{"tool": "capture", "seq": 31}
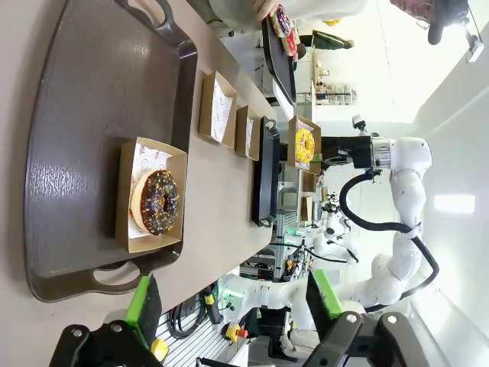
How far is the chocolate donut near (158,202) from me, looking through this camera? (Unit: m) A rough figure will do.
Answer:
0.4
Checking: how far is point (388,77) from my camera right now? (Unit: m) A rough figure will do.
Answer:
4.1
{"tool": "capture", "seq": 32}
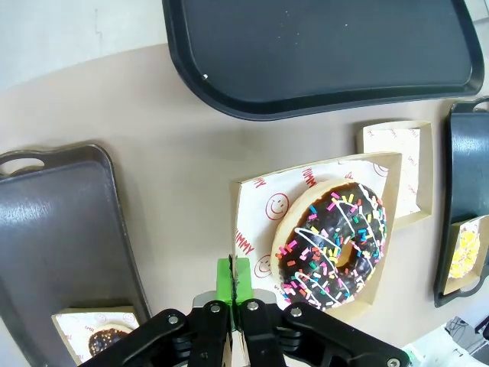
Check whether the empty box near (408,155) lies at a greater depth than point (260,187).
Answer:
Yes.
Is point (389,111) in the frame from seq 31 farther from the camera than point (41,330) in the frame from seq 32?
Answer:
Yes.
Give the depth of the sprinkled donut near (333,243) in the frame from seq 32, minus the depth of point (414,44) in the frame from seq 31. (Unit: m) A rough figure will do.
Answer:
-3.7
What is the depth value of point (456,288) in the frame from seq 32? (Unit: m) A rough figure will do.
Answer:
0.4
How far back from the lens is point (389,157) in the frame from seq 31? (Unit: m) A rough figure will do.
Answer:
0.7
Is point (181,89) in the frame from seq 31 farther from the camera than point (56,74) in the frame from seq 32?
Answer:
Yes.
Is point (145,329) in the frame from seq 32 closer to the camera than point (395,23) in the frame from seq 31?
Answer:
Yes.
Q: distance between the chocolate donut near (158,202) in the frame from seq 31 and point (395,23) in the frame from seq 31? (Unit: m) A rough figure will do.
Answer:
5.8
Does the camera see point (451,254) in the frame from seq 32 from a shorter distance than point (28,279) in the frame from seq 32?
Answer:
No.
